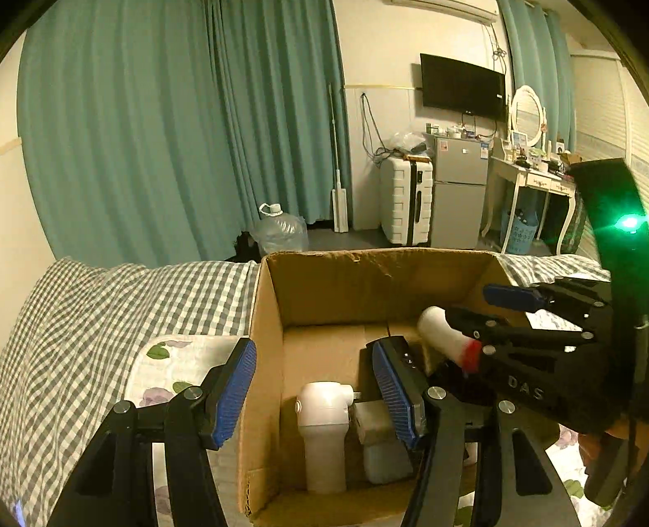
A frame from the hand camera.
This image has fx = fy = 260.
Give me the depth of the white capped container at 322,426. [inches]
6.5 in
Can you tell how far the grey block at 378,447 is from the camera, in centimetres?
16.4 cm
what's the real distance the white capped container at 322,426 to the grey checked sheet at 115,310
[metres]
0.394 m
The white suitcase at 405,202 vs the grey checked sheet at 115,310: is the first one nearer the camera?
no
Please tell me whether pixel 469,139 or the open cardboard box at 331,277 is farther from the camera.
pixel 469,139
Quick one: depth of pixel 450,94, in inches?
54.9 in
